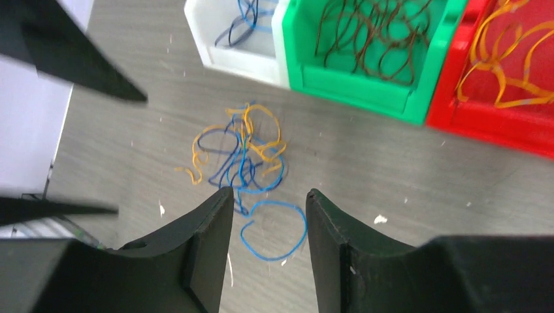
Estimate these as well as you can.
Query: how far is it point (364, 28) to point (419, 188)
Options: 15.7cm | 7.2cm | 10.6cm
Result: 15.7cm
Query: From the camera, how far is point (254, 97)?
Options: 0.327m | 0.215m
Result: 0.327m
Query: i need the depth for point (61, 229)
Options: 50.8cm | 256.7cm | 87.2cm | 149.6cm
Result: 50.8cm
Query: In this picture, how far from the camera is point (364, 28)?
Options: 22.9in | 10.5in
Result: 10.5in
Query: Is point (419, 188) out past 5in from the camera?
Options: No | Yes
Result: Yes
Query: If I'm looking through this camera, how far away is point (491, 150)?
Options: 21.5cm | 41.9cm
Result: 21.5cm
